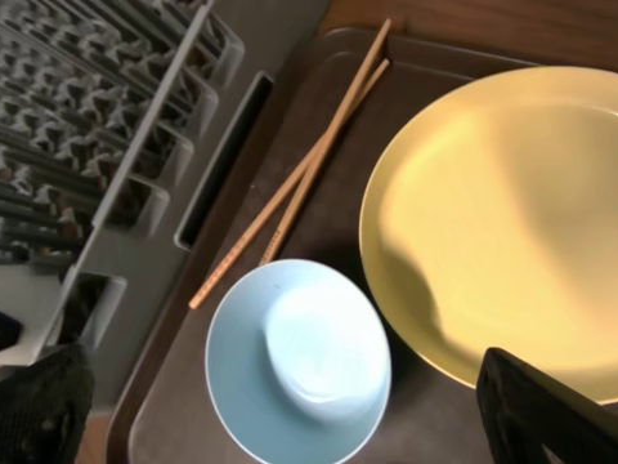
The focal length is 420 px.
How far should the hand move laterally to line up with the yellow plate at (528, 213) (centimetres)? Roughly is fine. Close to 14 cm right.
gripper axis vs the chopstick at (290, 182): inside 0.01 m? No
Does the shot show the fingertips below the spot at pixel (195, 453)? No.
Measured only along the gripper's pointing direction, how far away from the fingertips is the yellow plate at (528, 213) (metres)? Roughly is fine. Around 0.15 m to go.
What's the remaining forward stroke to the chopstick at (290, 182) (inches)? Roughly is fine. Approx. 9 in.
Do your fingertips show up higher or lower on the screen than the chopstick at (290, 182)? In the frame, the fingertips appear lower than the chopstick at (290, 182).
